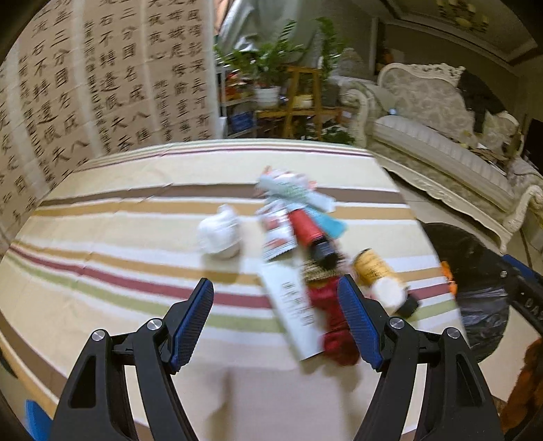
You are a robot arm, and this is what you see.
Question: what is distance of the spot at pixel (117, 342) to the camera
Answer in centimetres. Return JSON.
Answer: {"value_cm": 6.1}

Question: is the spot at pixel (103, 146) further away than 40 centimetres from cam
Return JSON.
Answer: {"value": true}

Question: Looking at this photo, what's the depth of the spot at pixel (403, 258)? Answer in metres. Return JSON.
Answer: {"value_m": 0.189}

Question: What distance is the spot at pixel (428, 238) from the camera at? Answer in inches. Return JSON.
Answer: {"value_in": 13.1}

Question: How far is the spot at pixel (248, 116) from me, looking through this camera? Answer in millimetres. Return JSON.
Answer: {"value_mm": 1389}

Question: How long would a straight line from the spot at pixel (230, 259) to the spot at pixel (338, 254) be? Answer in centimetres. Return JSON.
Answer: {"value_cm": 9.6}

